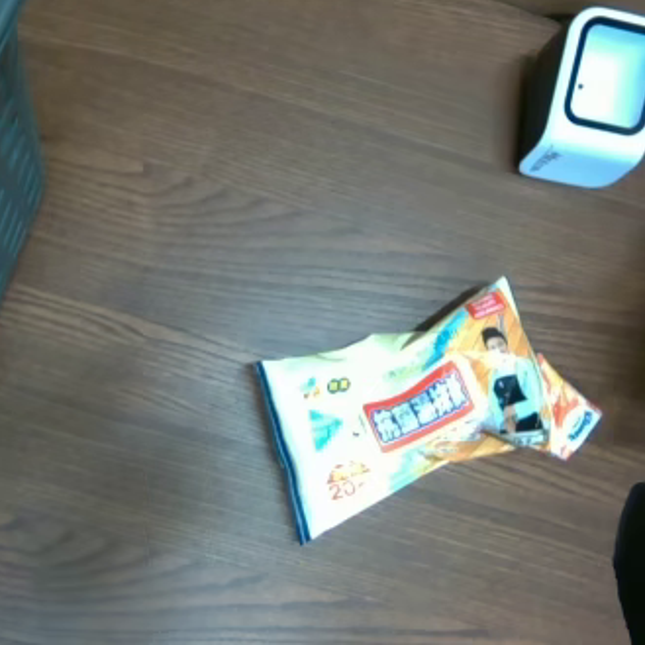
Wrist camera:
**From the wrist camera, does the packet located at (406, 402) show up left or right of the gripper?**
Right, as far as I can tell.

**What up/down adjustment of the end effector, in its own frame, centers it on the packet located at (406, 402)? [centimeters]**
You'd move 20.7 cm down.

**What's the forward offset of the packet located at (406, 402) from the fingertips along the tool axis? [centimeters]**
31.7 cm in the pointing direction.

